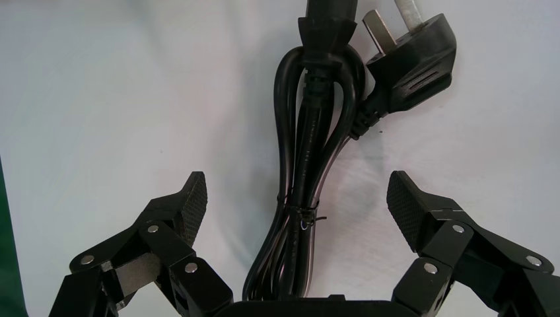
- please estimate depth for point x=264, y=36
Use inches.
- Estimated at 6.6 in.
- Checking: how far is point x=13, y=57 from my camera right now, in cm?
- Its depth is about 23.8 cm.
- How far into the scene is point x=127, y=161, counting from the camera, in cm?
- I'd say 23.2 cm.
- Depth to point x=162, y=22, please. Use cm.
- About 18.4 cm.
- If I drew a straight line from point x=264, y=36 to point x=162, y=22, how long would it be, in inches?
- They're about 2.8 in apart.
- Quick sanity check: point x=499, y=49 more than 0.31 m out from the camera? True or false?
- false
